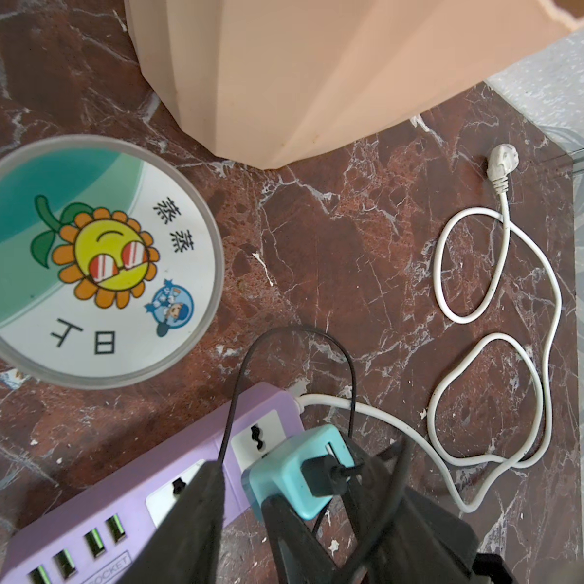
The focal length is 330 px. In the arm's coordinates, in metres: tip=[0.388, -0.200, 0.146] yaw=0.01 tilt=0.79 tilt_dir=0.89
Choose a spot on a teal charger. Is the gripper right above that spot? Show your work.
Teal charger: at (295, 474)
Where the gripper would land: (175, 397)
Gap right in the picture ≈ 0.030 m
Gap up in the picture ≈ -0.020 m
Picture right, in the arm's axes = (cos(yaw), sin(yaw)) = (cos(0.01), sin(0.01)) = (1.000, 0.010)
Picture up, in the arm's axes = (-sin(yaw), cos(yaw)) = (-0.010, 1.000)
Move = gap right * picture right + gap up * picture up = 0.030 * (1.000, 0.010) + (-0.020) * (-0.010, 1.000) = (0.030, -0.020) m
Goal = tip + move = (0.388, -0.200) + (0.030, -0.020) = (0.418, -0.220) m
Distance to move = sqrt(0.030^2 + (-0.020)^2) = 0.036 m
Lined up (within 0.02 m)? 0.036 >= 0.02, so no
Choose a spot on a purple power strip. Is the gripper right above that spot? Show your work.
Purple power strip: at (128, 495)
Where the gripper would land: (175, 397)
Gap right in the picture ≈ -0.029 m
Gap up in the picture ≈ -0.037 m
Picture right, in the arm's axes = (cos(yaw), sin(yaw)) = (cos(0.01), sin(0.01)) = (1.000, 0.010)
Picture up, in the arm's axes = (-sin(yaw), cos(yaw)) = (-0.010, 1.000)
Move = gap right * picture right + gap up * picture up = -0.029 * (1.000, 0.010) + (-0.037) * (-0.010, 1.000) = (-0.029, -0.037) m
Goal = tip + move = (0.388, -0.200) + (-0.029, -0.037) = (0.359, -0.237) m
Distance to move = sqrt((-0.029)^2 + (-0.037)^2) = 0.047 m
Lined up (within 0.02 m)? 0.047 >= 0.02, so no
